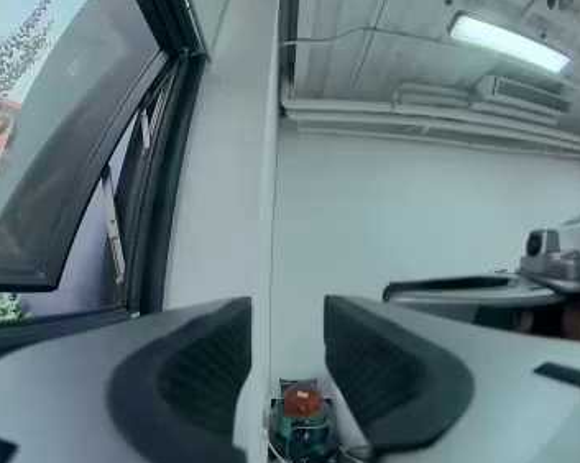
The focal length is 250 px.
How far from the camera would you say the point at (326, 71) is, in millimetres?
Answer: 1872 mm
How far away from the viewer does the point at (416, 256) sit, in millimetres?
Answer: 2213 mm
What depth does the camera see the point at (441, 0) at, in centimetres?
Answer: 109.1 cm
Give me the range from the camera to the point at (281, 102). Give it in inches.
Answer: 73.6 in
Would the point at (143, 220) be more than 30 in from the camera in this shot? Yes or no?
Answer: no
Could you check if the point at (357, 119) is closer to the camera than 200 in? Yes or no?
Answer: yes
